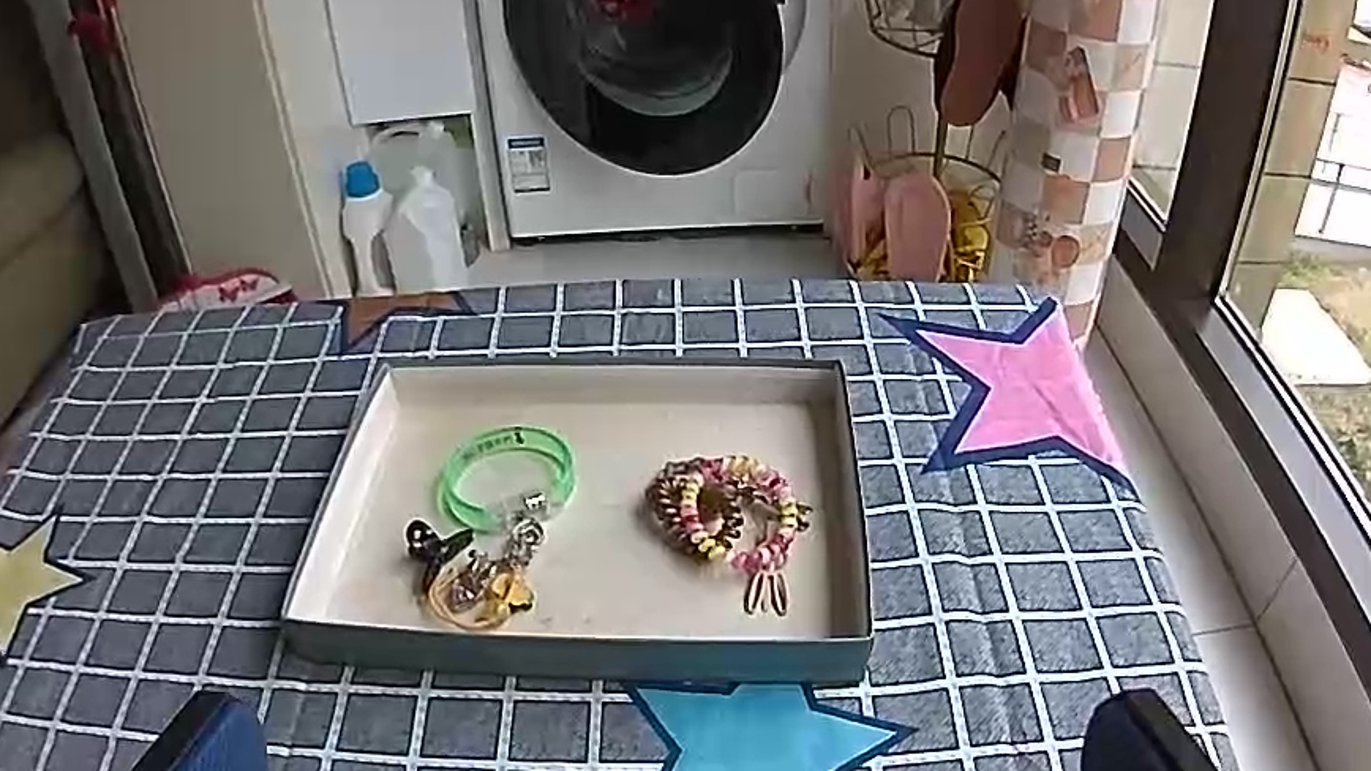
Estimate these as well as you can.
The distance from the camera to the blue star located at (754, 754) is 43 centimeters.
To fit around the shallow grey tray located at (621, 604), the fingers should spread 30 centimeters.
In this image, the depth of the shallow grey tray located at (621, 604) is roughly 49 centimeters.
